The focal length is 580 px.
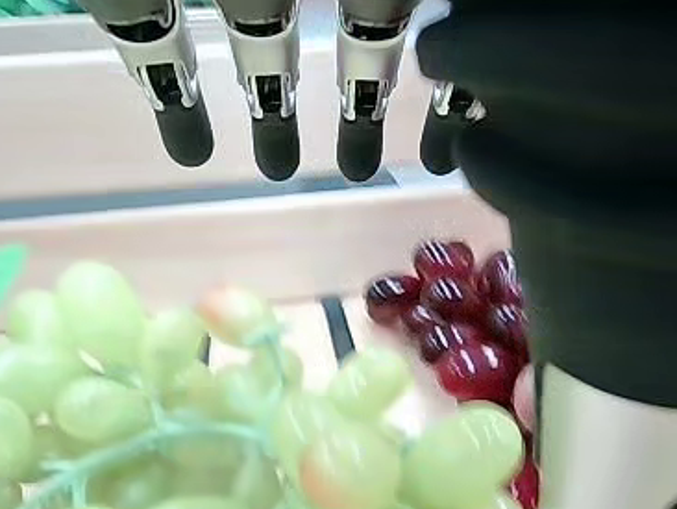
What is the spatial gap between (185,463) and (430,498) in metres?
0.08

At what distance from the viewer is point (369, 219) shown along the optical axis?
0.32m

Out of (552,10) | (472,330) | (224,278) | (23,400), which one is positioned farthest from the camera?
(224,278)

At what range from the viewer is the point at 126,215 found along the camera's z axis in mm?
314

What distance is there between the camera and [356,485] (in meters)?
0.13

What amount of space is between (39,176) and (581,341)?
302mm

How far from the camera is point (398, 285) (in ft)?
1.00

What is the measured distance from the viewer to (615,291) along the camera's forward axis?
57mm

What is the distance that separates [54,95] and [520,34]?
0.28 metres

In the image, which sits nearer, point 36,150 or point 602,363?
point 602,363

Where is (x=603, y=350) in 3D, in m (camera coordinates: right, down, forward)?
(0.029, 0.010, 0.061)

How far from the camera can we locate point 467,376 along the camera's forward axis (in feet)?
0.79

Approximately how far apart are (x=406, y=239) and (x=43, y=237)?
19.3cm

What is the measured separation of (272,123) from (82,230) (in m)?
0.18

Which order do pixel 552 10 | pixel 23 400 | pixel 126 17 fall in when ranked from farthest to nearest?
pixel 23 400
pixel 126 17
pixel 552 10

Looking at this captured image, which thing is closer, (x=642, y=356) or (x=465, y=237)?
(x=642, y=356)

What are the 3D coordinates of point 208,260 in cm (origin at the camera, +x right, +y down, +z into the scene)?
(-7.2, 0.4, 32.5)

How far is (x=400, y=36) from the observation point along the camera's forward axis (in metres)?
0.15

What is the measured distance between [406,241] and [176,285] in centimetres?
13.2

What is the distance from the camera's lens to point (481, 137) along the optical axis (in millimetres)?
63

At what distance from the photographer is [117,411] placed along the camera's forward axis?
0.574 ft

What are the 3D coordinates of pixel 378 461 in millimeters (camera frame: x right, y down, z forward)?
(10, 51, 136)

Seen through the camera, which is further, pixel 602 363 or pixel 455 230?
pixel 455 230
